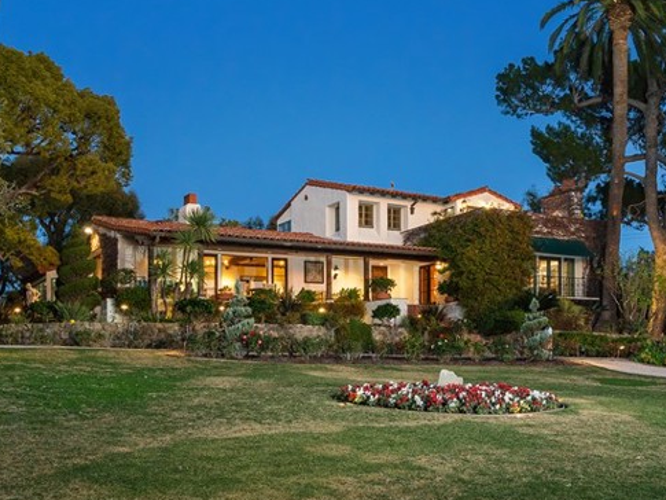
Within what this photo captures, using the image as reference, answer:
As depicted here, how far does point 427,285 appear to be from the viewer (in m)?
39.5

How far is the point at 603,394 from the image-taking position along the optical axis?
1633 centimetres

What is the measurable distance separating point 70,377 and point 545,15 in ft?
91.1

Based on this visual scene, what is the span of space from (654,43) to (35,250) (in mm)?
26771

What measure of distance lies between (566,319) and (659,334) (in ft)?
12.5

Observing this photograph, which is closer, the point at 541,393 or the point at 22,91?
the point at 541,393

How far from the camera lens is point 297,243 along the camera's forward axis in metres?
35.3

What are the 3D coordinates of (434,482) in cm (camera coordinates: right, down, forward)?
(97, 219, 794)

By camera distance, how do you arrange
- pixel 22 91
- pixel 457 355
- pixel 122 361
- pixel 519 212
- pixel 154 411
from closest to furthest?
pixel 154 411 < pixel 122 361 < pixel 457 355 < pixel 22 91 < pixel 519 212

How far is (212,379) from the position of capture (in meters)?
16.5

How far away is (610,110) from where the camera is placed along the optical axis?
38.5 meters

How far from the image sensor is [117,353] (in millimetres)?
22518

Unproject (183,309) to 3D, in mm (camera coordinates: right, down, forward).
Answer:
(-5090, 2010, 28745)

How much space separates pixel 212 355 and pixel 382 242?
65.2ft

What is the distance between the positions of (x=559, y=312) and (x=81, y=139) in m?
19.5

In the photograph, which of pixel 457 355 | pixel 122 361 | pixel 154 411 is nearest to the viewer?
pixel 154 411

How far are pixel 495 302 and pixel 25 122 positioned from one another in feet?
63.6

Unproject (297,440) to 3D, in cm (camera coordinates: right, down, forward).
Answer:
(-41, 224, 998)

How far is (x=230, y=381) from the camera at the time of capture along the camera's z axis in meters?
16.4

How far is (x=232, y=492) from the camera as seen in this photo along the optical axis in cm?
735

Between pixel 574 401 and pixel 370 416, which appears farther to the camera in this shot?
pixel 574 401

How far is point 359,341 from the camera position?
2322cm

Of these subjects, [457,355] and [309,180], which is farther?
[309,180]
